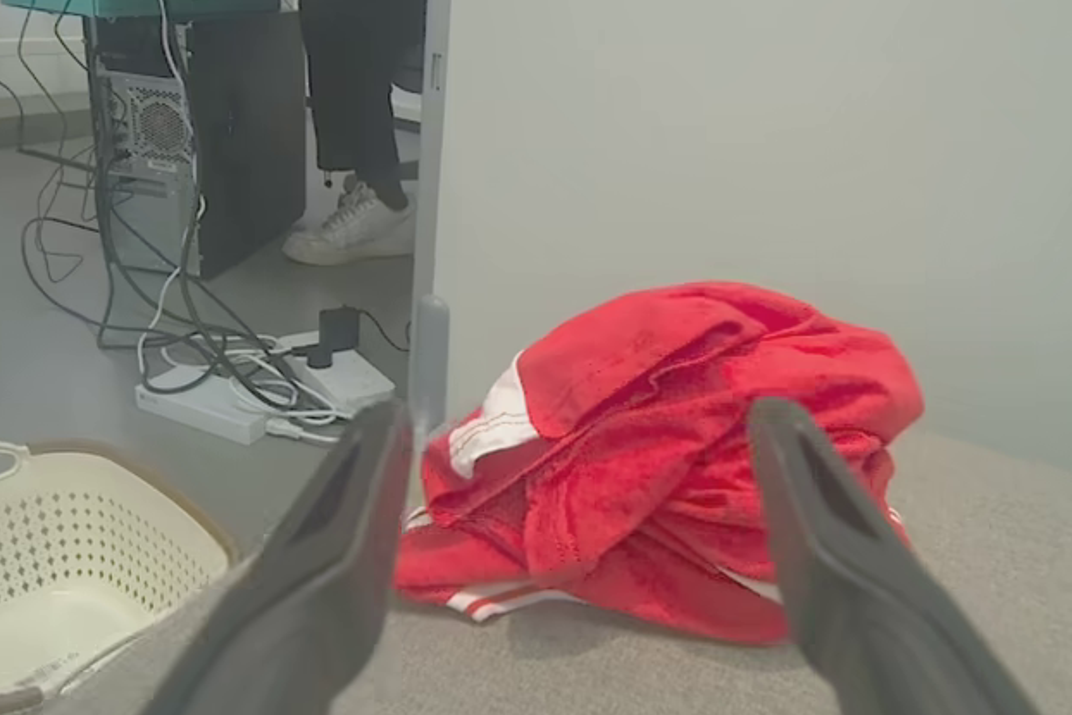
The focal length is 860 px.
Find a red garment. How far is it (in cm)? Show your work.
Location: (662, 447)
Edges: (647, 622), (677, 284)
Apparent size = sqrt((677 - 647)^2 + (622 - 284)^2) = 339 px
True size: about 12.0 cm
Depth = focal length * true size / apparent size = 860 * 12.0 / 339 = 30.4 cm
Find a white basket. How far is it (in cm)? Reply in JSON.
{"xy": [28, 543], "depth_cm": 73.6}
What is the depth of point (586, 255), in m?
0.842
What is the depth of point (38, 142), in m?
1.944
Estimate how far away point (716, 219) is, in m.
0.778
